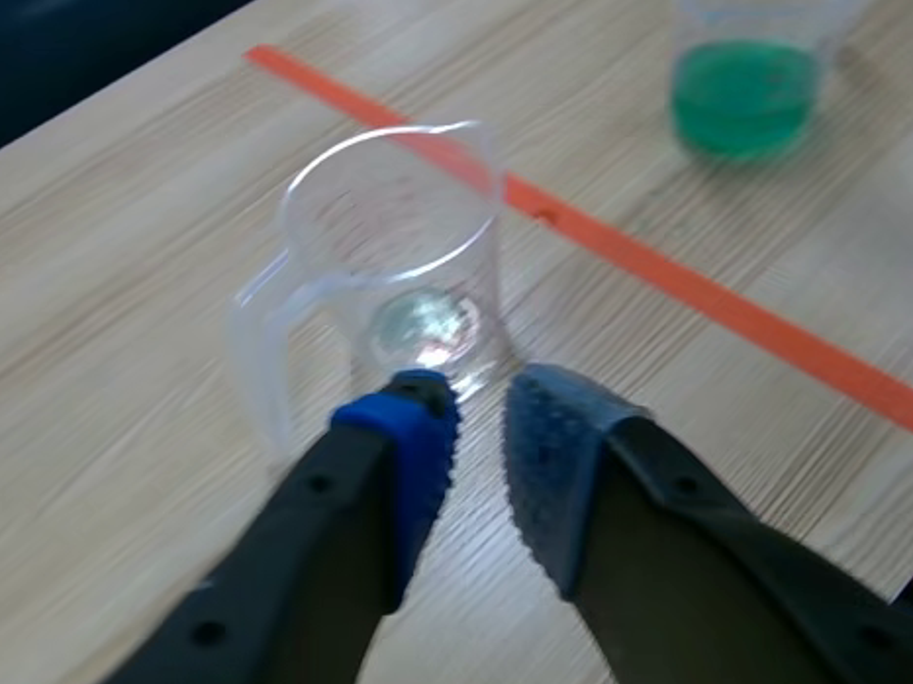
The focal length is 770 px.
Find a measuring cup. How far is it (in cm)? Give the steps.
Location: (741, 87)
Endpoints: (677, 34), (846, 32)
Size in pixels = sqrt((846 - 677)^2 + (34 - 32)^2) = 169 px
Actual size ≈ 8.0 cm
Distance from the camera = focal length * actual size / size in pixels = 770 * 8.0 / 169 = 36.4 cm
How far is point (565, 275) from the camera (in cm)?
38.7
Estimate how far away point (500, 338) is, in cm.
37.1
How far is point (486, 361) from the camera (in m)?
0.364
